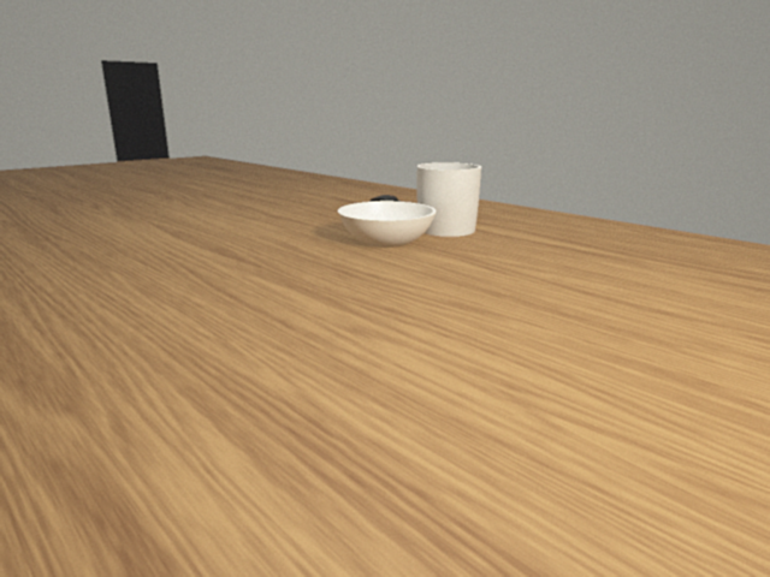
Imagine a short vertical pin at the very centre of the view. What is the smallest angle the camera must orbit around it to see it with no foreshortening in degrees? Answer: 19
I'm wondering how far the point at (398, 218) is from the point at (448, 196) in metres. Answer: 0.071
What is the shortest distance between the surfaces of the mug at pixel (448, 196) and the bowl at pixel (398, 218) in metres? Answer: 0.007
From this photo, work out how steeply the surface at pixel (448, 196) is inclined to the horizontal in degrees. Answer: 88
